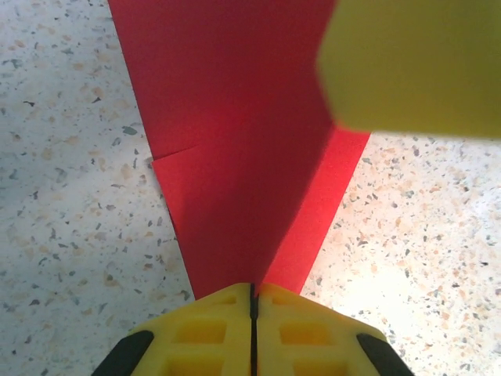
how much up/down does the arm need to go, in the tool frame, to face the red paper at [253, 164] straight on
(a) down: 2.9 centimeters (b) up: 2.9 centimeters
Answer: b
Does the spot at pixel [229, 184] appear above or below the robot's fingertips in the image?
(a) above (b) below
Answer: a
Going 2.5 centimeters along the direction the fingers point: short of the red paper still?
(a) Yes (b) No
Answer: a
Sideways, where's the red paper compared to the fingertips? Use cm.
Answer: left: 0.1 centimeters
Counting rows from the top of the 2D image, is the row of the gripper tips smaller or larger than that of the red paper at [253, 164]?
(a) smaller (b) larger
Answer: b
